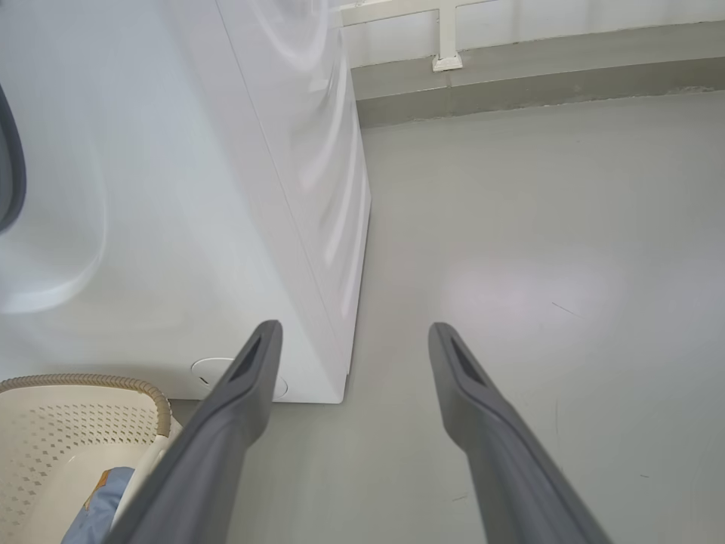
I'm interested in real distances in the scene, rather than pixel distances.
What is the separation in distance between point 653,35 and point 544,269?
0.790m

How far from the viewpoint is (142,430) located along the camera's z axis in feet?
1.377

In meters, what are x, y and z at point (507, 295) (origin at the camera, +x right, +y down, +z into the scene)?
(0.196, 0.031, 0.519)

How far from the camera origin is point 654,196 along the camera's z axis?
60.4 cm

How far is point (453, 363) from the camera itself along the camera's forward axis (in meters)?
0.093

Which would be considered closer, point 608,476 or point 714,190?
point 608,476

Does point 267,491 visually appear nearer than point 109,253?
No

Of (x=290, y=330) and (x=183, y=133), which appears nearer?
(x=183, y=133)

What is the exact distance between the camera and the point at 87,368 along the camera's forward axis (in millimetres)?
414

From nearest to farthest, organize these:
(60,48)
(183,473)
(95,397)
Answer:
(183,473) < (60,48) < (95,397)

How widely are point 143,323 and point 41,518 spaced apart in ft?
1.017

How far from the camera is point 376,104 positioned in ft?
2.962

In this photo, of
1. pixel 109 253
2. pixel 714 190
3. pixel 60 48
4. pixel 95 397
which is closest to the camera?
pixel 60 48

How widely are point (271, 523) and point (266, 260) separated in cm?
28.5

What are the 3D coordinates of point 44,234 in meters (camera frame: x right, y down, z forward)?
(-0.252, -0.030, 0.281)

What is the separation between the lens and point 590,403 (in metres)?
0.404

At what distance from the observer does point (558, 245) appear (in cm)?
56.9

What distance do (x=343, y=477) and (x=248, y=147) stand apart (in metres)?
0.338

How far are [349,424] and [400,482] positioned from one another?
8.2 cm

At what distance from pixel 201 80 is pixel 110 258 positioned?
166mm

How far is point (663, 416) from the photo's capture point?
0.382 meters

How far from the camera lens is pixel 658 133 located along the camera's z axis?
2.368ft

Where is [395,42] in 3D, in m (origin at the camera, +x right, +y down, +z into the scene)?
(0.085, -0.593, 0.967)
